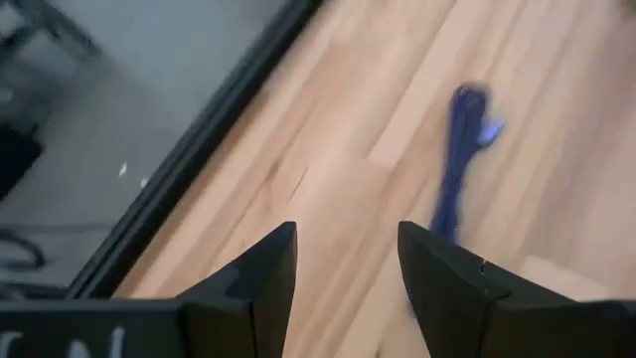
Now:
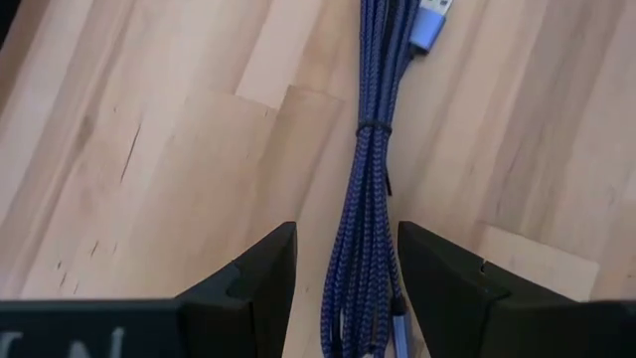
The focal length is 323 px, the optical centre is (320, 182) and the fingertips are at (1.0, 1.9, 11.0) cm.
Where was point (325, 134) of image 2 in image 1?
[419, 189]
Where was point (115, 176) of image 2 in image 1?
[287, 196]
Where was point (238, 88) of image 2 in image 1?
[369, 155]
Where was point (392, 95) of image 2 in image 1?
[465, 163]
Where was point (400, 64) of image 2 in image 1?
[471, 149]
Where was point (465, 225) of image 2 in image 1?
[510, 254]
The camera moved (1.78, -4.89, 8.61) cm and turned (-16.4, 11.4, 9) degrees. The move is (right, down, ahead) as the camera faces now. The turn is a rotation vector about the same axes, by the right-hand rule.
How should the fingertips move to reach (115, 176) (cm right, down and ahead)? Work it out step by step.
In image 1: (287, 196)
Lens distortion: small
Corrected for the turn = (287, 196) rotated by (16.4, -11.4, -9) degrees = (213, 111)
Disparity in x = 213 - 115 = 98 px
Pixels from centre = 213 - 320 = -107 px
Depth = (focal length · move right - pixels from centre · move ahead) / disparity = (323 · 1.78 - (-107) · 8.61) / 98 = (574.94 - (-921.27)) / 98 = 1496.21 / 98 = 15.3 cm
Right of the camera = (x - centre x) · depth / focal length = (115 - 320) · 15.3 / 323 = -9.7 cm
Down from the camera = (y - centre y) · depth / focal length = (176 - 182) · 15.3 / 323 = -0.3 cm
Offset = (right, down, depth) - fingertips = (-9.7, -0.3, 15.3) - (1.0, 1.9, 11.0) = (-10.7, -2.2, 4.3) cm
If I closed now, would that point be between the fingertips? no
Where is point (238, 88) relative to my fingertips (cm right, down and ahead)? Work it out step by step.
In image 1: (369, 155)
Lens distortion: small
Corrected for the turn = (369, 155) rotated by (16.4, -11.4, -9) degrees = (293, 55)
Disparity in x = 293 - 238 = 55 px
Pixels from centre = 293 - 320 = -27 px
Depth = (focal length · move right - pixels from centre · move ahead) / disparity = (323 · 1.78 - (-27) · 8.61) / 55 = (574.94 - (-232.47)) / 55 = 807.41 / 55 = 14.7 cm
Right of the camera = (x - centre x) · depth / focal length = (238 - 320) · 14.7 / 323 = -3.7 cm
Down from the camera = (y - centre y) · depth / focal length = (88 - 182) · 14.7 / 323 = -4.3 cm
Offset = (right, down, depth) - fingertips = (-3.7, -4.3, 14.7) - (1.0, 1.9, 11.0) = (-4.7, -6.2, 3.7) cm
If I closed now, would that point be between the fingertips? no
